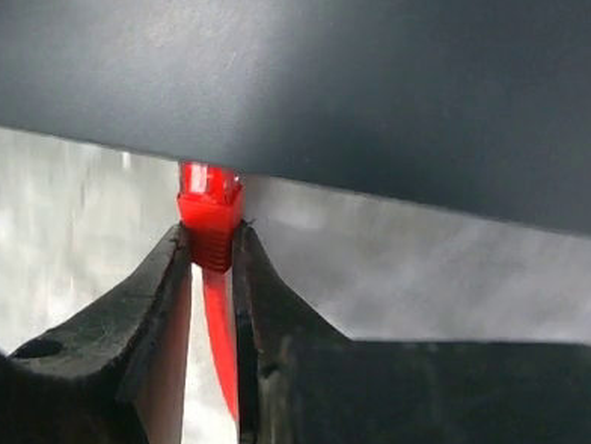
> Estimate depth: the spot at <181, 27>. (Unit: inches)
4.0 in.
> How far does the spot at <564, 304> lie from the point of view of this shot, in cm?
The camera is 14.3 cm from the spot at <564, 304>.
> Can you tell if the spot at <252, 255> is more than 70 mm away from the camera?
Yes
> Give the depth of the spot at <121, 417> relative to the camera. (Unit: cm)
6.4 cm from the camera.
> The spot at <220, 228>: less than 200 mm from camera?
Yes
